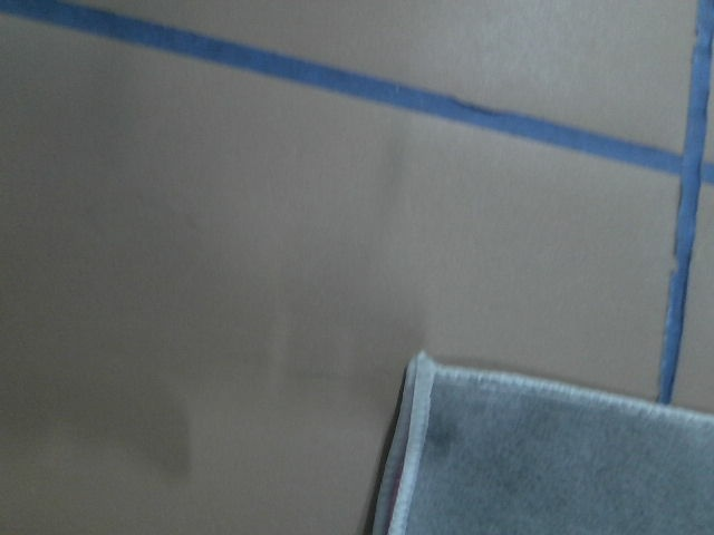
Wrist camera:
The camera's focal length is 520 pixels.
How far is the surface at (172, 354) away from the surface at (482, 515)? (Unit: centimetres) 13.1 centimetres
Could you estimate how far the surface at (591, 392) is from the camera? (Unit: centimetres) 20.8 centimetres
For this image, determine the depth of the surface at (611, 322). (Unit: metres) 0.214 metres
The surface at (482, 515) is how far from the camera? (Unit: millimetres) 198 millimetres
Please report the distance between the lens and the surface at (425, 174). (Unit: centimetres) 20.6 centimetres
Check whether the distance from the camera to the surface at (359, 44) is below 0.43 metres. yes
